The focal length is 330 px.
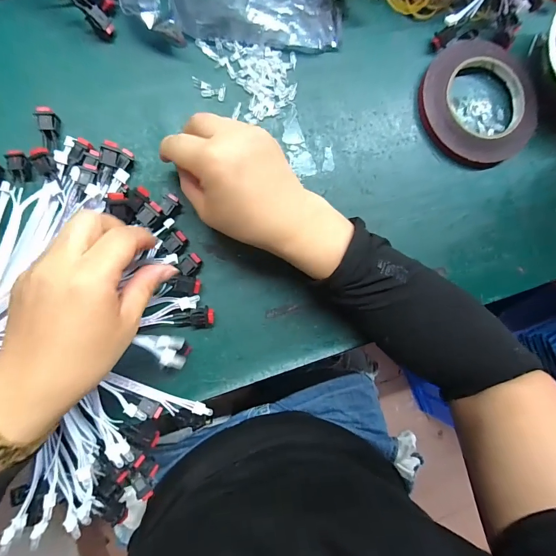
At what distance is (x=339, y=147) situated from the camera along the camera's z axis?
317mm

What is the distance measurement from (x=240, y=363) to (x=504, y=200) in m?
0.31

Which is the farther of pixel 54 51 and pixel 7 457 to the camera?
pixel 54 51

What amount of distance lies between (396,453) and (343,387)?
0.323 feet

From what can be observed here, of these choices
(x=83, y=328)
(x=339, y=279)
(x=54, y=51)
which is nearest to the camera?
(x=83, y=328)

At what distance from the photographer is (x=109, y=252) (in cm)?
20.0

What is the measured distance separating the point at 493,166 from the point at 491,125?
0.04m

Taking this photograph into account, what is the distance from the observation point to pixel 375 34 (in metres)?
0.32

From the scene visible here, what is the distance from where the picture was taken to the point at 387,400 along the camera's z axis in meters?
1.18

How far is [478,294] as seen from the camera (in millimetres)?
335

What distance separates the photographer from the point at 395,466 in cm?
42.0

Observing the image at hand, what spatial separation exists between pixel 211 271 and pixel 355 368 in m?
0.25

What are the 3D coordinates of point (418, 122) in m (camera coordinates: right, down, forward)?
(0.139, -0.153, 0.329)

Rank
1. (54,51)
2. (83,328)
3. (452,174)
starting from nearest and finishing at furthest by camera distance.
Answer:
(83,328), (54,51), (452,174)

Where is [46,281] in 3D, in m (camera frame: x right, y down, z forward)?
(-0.128, 0.002, 0.185)

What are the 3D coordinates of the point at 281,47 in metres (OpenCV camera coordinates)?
(0.004, -0.212, 0.306)

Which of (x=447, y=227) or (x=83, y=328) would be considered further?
(x=447, y=227)

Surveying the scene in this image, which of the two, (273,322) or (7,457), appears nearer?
(7,457)

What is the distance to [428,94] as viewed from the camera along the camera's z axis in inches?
12.66

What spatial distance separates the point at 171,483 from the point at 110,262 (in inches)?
10.62

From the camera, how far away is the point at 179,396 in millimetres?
280

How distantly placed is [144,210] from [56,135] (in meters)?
0.10

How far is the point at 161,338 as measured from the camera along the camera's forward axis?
237 mm
